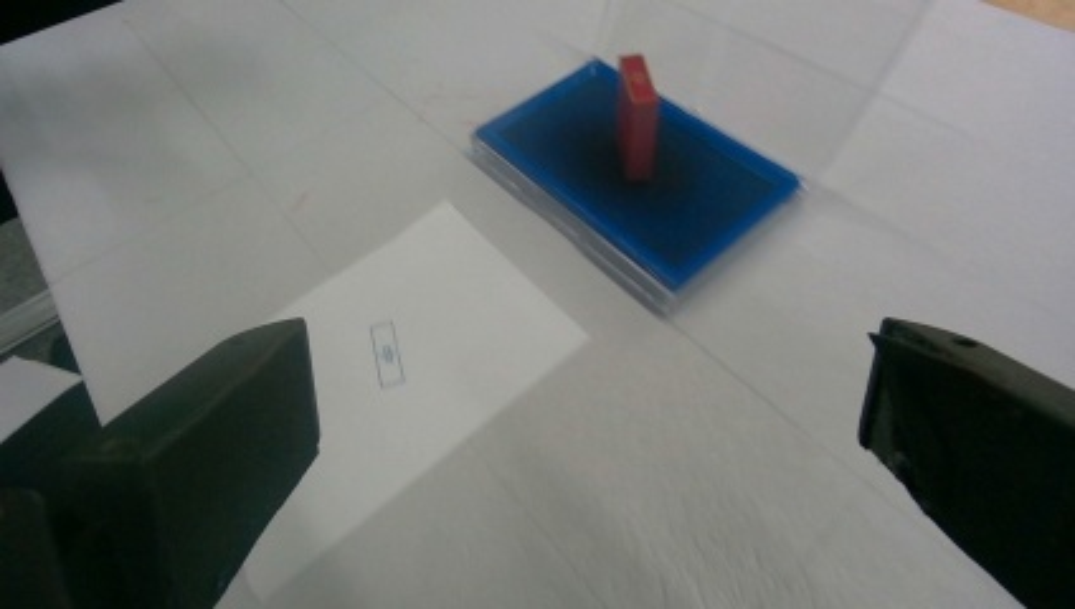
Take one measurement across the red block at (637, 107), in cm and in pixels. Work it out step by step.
Real size ≈ 5.0 cm
Edges: (637, 57), (637, 178)
Size in pixels = 178 - 57 = 121 px
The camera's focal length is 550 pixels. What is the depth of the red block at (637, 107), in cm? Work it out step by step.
Distance = focal length × real size / size in pixels = 550 × 5.0 / 121 = 22.7 cm
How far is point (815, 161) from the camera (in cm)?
26.9
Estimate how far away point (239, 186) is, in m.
0.292
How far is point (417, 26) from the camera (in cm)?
36.2
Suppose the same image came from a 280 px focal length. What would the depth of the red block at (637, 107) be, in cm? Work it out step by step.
Distance = focal length × real size / size in pixels = 280 × 5.0 / 121 = 11.6 cm
